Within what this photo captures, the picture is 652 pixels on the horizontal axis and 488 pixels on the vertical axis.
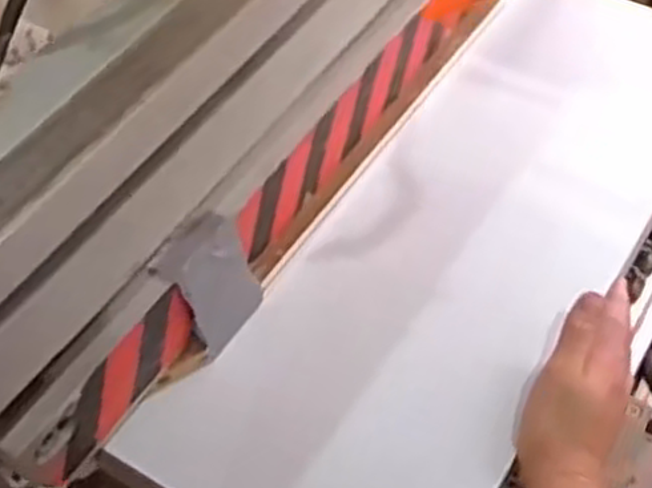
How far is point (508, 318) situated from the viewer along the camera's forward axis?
592 mm

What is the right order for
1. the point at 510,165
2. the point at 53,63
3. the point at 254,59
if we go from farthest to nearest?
the point at 510,165
the point at 254,59
the point at 53,63

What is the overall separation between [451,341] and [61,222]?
0.881ft

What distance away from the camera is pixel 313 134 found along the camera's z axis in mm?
587

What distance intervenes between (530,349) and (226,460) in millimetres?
196

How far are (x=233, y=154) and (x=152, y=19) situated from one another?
0.307ft

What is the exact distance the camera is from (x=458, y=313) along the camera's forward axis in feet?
1.960

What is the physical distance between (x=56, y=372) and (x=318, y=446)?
151mm

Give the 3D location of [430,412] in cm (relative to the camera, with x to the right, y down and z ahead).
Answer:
(6.2, 10.0, 55.1)

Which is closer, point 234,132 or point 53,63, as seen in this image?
point 53,63

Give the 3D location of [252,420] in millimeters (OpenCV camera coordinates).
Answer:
(-43, 103, 548)

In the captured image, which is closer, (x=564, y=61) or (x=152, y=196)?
(x=152, y=196)

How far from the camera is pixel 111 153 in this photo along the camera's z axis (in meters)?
0.421

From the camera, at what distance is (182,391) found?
0.555m

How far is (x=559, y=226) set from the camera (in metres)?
0.630

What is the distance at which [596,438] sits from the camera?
0.522 metres

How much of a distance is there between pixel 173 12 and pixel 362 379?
242mm

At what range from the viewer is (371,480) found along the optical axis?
52.1cm

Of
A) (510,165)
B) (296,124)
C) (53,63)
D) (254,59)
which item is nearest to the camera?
(53,63)

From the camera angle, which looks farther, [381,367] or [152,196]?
[381,367]

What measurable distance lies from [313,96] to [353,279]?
0.122m

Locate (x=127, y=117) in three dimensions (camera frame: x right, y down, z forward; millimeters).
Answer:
(-88, -56, 424)

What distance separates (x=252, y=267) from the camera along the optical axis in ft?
1.914
